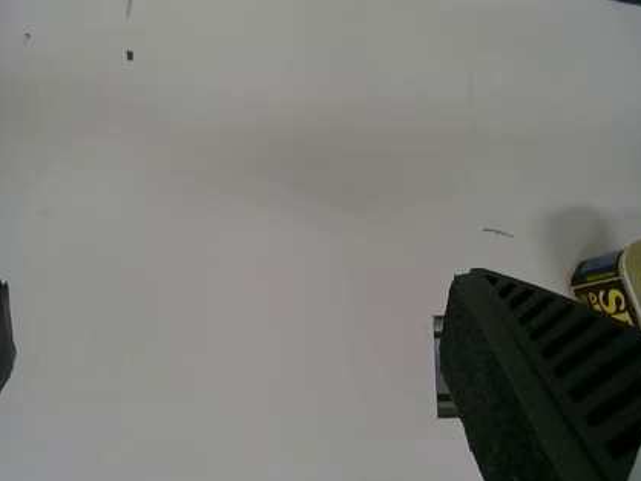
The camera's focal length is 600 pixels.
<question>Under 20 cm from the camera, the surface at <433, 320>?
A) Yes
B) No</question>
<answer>B</answer>
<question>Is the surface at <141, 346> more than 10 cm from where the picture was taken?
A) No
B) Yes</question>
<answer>B</answer>
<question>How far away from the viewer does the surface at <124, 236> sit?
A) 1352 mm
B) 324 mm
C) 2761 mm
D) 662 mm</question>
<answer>B</answer>
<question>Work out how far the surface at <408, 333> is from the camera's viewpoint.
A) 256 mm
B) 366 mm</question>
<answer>B</answer>
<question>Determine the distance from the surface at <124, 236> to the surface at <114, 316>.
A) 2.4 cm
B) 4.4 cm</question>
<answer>B</answer>
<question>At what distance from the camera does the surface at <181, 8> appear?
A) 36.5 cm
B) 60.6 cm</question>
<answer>A</answer>
